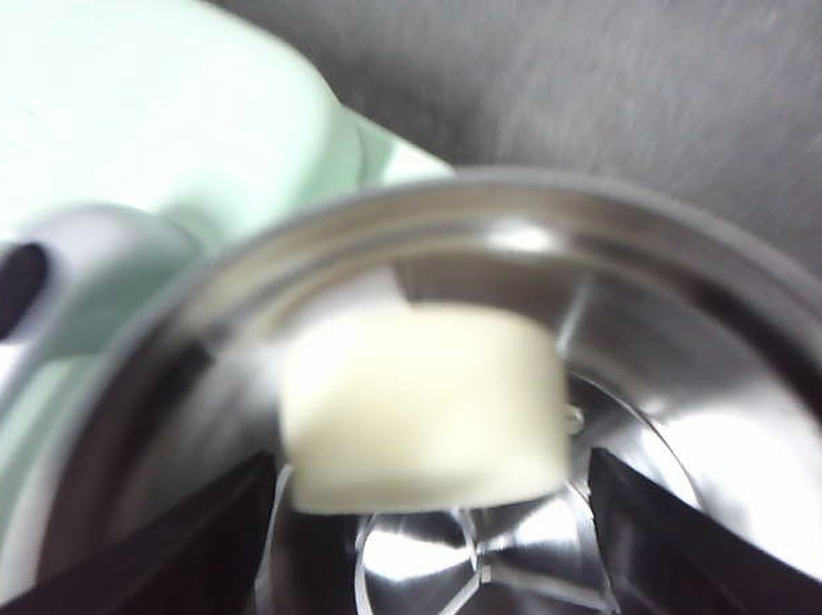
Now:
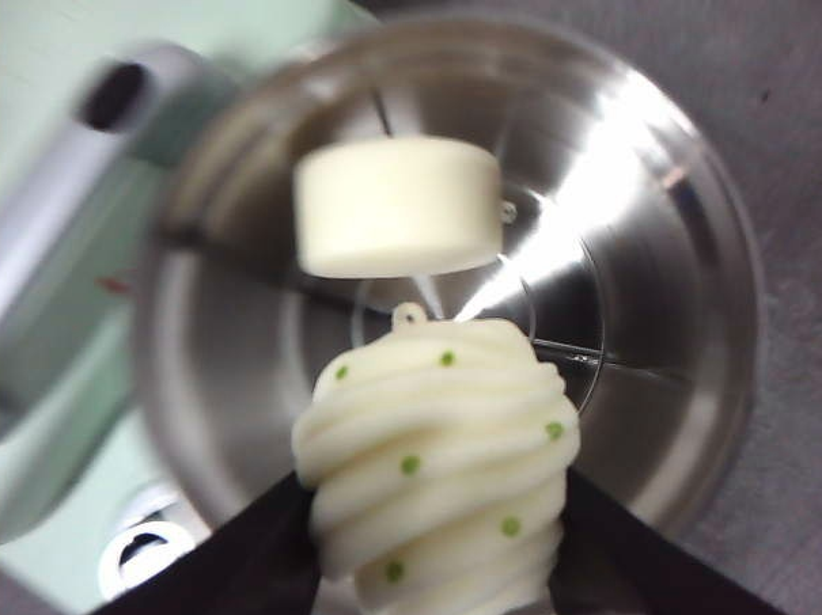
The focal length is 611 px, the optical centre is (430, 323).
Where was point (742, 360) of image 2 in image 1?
out of view
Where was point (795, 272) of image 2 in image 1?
out of view
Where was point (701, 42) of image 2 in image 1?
[804, 139]
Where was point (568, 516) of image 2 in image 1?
on the gripper
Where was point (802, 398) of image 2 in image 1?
out of view
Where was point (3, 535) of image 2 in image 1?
out of view
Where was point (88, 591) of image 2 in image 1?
out of view
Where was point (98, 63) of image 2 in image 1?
[32, 219]
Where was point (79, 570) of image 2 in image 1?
out of view
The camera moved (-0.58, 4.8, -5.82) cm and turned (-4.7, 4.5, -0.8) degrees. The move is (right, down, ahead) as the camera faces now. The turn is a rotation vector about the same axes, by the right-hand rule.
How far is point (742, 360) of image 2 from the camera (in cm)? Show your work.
Same point in image 1: out of view, so can't triangulate
Depth by eye ≈ 15.0 cm
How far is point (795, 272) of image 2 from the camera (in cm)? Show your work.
Same point in image 1: out of view, so can't triangulate
Depth by eye ≈ 28.7 cm
